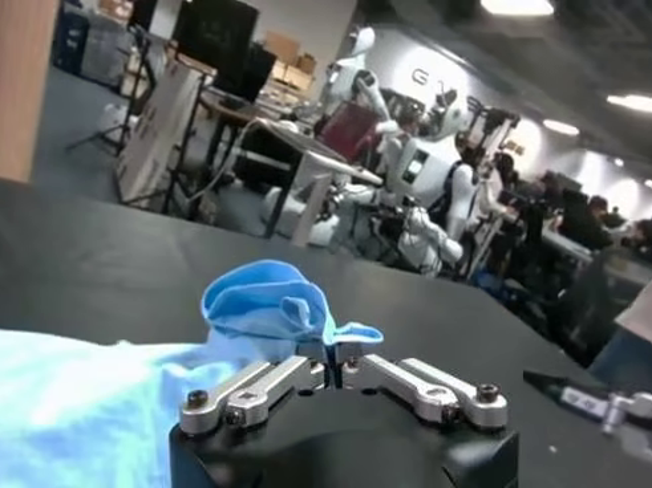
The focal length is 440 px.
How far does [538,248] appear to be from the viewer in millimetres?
3204

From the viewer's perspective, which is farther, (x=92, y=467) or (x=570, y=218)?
(x=570, y=218)

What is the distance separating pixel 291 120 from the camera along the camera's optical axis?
10.789ft

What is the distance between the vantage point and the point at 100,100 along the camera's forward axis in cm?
462.9

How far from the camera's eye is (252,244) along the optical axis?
61.8cm

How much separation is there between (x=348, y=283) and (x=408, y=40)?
22.891 feet

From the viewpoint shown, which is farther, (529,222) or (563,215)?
(563,215)

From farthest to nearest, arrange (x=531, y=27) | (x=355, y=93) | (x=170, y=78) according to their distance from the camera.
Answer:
(x=531, y=27), (x=355, y=93), (x=170, y=78)

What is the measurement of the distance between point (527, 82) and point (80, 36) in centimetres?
615.4

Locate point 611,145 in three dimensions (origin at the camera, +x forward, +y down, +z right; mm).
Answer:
(6373, -1419, 4108)

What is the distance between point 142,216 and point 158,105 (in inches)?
89.65

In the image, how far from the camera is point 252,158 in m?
4.127

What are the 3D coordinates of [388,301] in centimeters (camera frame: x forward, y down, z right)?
(64.7, 8.5, 9.2)

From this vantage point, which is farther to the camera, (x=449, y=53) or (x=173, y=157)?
(x=449, y=53)

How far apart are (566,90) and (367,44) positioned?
15.616ft

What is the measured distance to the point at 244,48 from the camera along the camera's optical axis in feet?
6.649

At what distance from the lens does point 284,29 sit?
22.075ft

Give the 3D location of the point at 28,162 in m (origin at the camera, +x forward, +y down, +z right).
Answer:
(1.298, -0.250, -0.912)

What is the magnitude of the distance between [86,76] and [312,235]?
4.204 m

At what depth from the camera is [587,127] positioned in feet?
21.031

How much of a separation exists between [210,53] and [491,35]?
5805 millimetres

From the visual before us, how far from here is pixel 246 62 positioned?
6.723 ft

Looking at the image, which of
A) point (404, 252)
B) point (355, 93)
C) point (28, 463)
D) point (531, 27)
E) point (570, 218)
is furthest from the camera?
point (531, 27)
